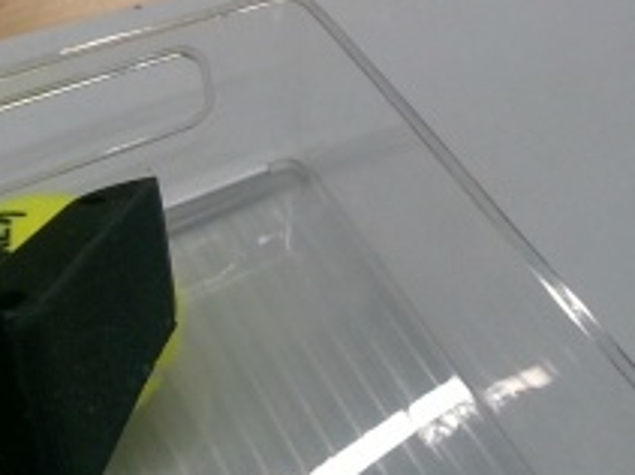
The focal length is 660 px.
I'm trying to figure out if point x=191, y=266 or point x=603, y=449 is closer to the camera. Which? -> point x=603, y=449
I want to know how far point x=603, y=205 is from the camera. I need it in cm. Round it. Leave out the unit. -> 26
How far is point x=398, y=223 from where the picture was taken, in cm? Round it. Leave out the unit. -> 24
Estimate depth: point x=254, y=473. I need it in cm. Round it. Leave out the unit. -> 19
Measure point x=603, y=205 to point x=191, y=266, straight line. I need it in cm. Round it. Leave out the unit. -> 16
How far is point x=130, y=145 from me, looking through this camera, in cm? Round it. Leave out the unit. -> 27
